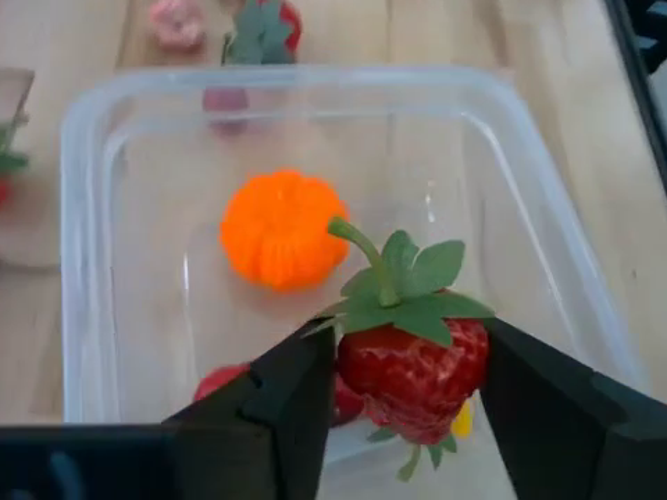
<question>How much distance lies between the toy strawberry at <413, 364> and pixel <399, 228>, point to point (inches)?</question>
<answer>Roughly 5.8 in.</answer>
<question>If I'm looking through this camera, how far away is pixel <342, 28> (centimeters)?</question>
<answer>Roughly 27.7 cm.</answer>
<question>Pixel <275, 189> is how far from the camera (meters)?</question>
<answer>Roughly 0.179 m.</answer>
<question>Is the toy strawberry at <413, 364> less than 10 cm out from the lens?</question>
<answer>Yes.</answer>
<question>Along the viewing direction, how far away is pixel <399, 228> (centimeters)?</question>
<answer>Roughly 22.9 cm.</answer>
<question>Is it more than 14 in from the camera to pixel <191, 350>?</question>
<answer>No.</answer>
